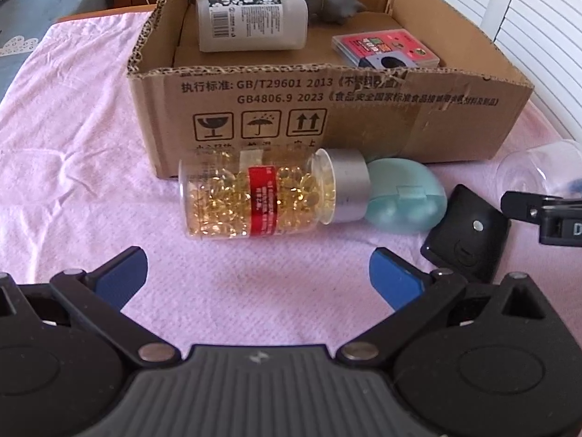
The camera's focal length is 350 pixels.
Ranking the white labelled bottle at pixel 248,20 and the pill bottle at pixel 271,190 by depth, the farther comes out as the white labelled bottle.
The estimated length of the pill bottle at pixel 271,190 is 9.1 cm.
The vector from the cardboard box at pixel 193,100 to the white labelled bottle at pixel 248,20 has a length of 11.1 cm.
